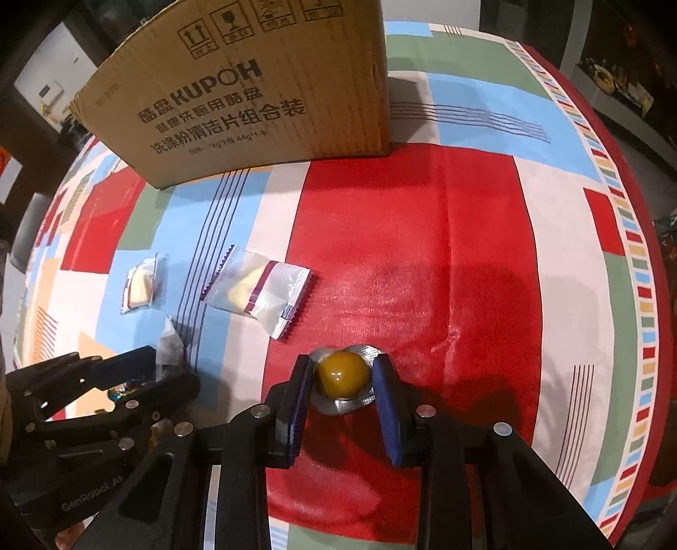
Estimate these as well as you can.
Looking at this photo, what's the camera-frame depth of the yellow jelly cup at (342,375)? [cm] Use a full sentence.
In camera coordinates, the yellow jelly cup at (342,375) has a depth of 11.4 cm.
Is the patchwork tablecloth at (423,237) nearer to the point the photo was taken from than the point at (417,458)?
no
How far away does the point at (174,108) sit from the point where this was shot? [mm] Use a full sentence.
The point at (174,108) has a depth from the camera of 112 mm.
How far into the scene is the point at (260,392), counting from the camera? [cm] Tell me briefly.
The point at (260,392) is at a depth of 13.5 cm.
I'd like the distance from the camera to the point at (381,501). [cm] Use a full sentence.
The camera is separated from the point at (381,501) by 10.6 cm.
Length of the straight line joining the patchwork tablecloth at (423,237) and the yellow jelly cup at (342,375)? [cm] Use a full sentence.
The real-world distance between the patchwork tablecloth at (423,237) and the yellow jelly cup at (342,375) is approximately 8.9 cm.
